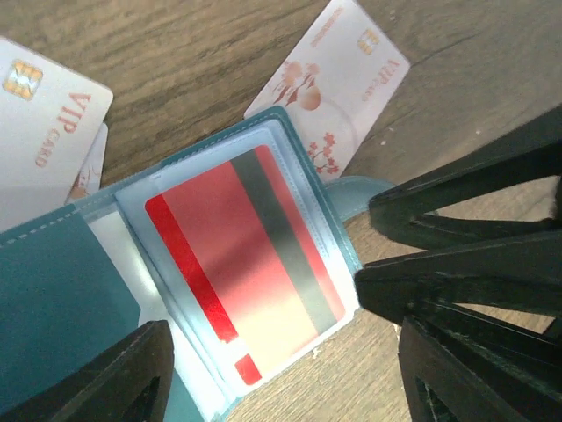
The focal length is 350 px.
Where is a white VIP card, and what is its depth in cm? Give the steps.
Pixel: (335, 83)
Endpoints: (291, 53), (375, 119)
Span in pixels = √((375 − 291)² + (119 − 53)²) = 107 px
Actual span ≈ 5.3 cm
Distance = focal length × actual span / span in pixels = 350 × 5.3 / 107 = 17.3 cm
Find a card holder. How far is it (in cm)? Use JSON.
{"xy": [167, 220], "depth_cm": 12.7}
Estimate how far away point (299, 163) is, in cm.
14.9
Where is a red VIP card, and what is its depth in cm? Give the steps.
Pixel: (231, 226)
Endpoints: (204, 173), (300, 348)
Span in pixels = √((300 − 204)² + (348 − 173)²) = 200 px
Actual span ≈ 8.4 cm
Distance = focal length × actual span / span in pixels = 350 × 8.4 / 200 = 14.7 cm
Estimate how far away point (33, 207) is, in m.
0.120
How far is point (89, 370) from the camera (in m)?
0.065
